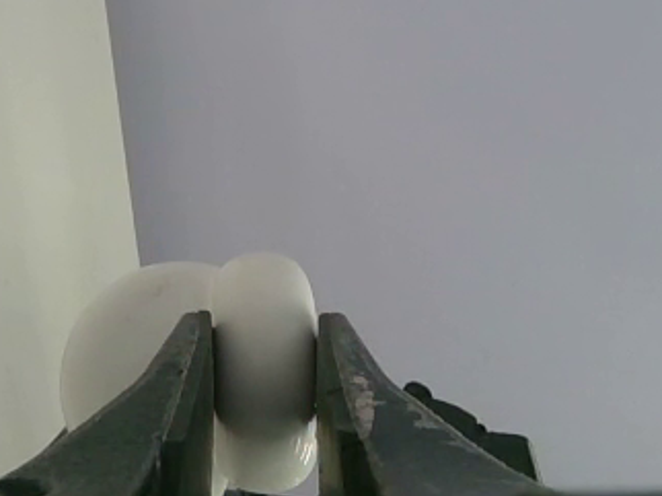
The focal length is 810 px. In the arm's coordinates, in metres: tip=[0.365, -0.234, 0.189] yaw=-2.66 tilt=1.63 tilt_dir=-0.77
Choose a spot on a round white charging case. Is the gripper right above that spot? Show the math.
Round white charging case: at (132, 336)
Going straight down, the gripper lands at: (265, 326)
Error right in the picture ≈ 0.006 m (measured in the arm's xy plane; from this camera angle, the point appears left of the landing spot)
Error up in the picture ≈ 0.009 m
Picture right, in the arm's axes = (cos(yaw), sin(yaw)) = (cos(-2.66), sin(-2.66)) = (-0.886, -0.463)
Picture up, in the arm's axes = (-sin(yaw), cos(yaw)) = (0.463, -0.886)
Move = error right × picture right + error up × picture up = 0.006 × (-0.886, -0.463) + 0.009 × (0.463, -0.886) = (-0.001, -0.011) m
Target = tip + move = (0.365, -0.234) + (-0.001, -0.011) = (0.364, -0.245) m
Length of the move = √((-0.001)² + (-0.011)²) = 0.011 m
Lined up (within 0.02 m)? 0.011 < 0.02, so yes
